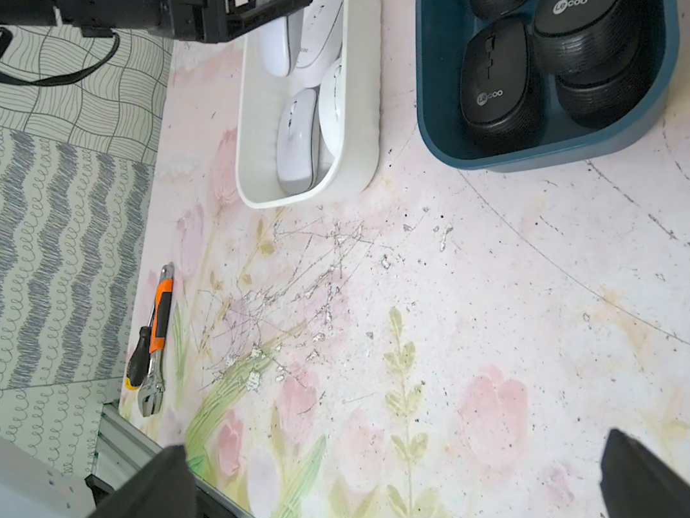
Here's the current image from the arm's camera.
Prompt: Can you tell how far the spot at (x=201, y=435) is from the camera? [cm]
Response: around 59.2 centimetres

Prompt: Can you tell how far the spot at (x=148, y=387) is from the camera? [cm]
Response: around 68.8 centimetres

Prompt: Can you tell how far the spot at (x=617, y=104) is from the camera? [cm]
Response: around 25.3 centimetres

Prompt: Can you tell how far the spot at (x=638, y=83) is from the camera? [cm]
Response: around 24.4 centimetres

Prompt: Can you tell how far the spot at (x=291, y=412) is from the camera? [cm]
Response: around 47.7 centimetres

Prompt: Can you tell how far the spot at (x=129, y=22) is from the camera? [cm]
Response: around 27.9 centimetres

